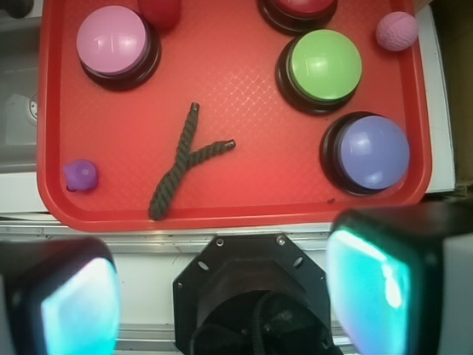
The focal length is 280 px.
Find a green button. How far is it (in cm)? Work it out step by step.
Pixel: (325, 60)
Opposite edges: (291, 65), (361, 65)
Size in the image = 361 − 291 = 70 px
Actual size ≈ 6.5 cm
Depth = focal length × actual size / size in the image = 280 × 6.5 / 70 = 26.0 cm
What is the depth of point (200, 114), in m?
0.293
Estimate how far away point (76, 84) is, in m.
0.293
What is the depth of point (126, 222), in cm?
27.1
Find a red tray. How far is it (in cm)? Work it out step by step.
Pixel: (221, 51)
Opposite edges: (38, 96), (421, 76)
Size in the image = √((421 − 38)² + (96 − 76)²) = 384 px
Actual size ≈ 39.2 cm
Depth = focal length × actual size / size in the image = 280 × 39.2 / 384 = 28.6 cm
